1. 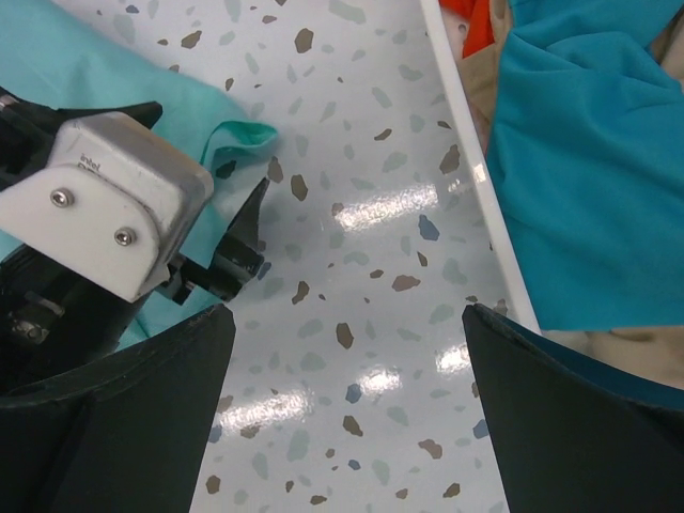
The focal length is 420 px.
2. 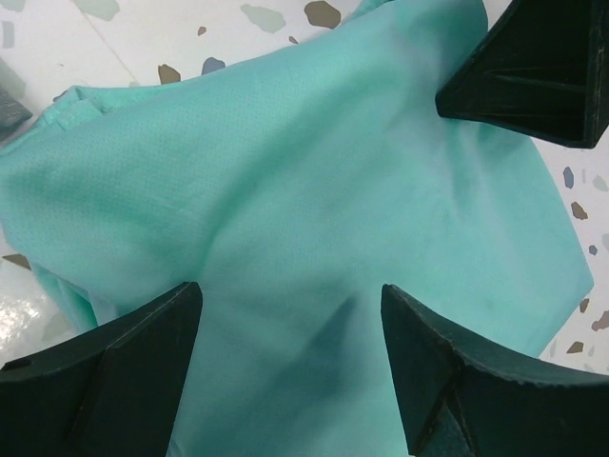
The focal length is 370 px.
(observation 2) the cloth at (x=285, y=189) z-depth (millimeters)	161
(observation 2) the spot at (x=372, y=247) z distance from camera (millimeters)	179
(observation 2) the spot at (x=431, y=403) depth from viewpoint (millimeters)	91
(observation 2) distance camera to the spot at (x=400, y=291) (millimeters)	133
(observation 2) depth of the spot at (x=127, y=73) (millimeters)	155
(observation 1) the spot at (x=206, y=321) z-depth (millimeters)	125
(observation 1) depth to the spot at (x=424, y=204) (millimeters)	315
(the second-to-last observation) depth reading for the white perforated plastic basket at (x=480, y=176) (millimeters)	224
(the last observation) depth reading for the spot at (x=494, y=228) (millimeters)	210
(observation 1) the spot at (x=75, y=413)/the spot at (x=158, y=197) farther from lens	spot at (x=158, y=197)
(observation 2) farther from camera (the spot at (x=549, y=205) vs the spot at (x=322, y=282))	spot at (x=549, y=205)
